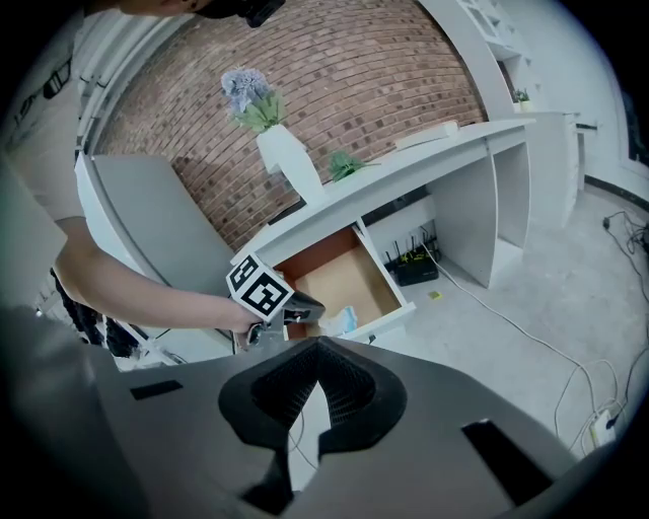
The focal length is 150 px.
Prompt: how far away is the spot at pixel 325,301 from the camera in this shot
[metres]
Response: 0.48 metres

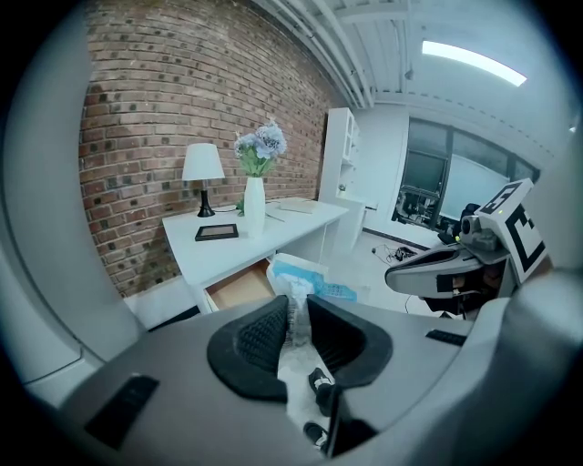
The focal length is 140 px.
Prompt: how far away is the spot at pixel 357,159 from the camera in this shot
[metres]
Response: 2.27 metres

